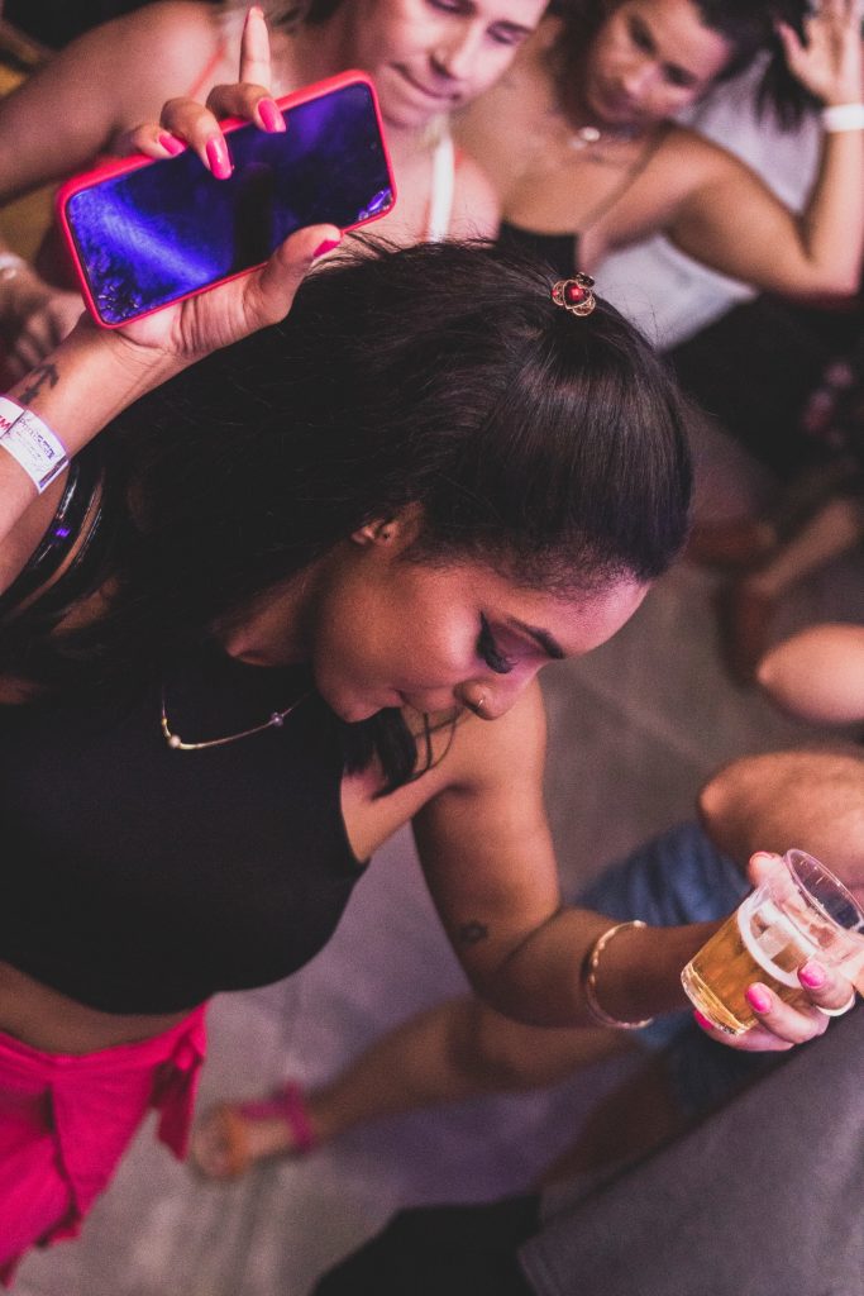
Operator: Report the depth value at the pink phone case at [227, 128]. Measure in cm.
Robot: 86.3 centimetres.
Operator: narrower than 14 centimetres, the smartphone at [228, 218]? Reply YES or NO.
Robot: YES.
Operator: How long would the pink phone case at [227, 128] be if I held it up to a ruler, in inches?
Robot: Roughly 5.9 inches.
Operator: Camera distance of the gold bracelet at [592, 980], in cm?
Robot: It's 99.8 centimetres away.
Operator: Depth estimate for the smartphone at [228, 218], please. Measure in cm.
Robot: About 88.0 centimetres.
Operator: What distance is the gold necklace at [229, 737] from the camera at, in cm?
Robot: I'd say 98.9 centimetres.
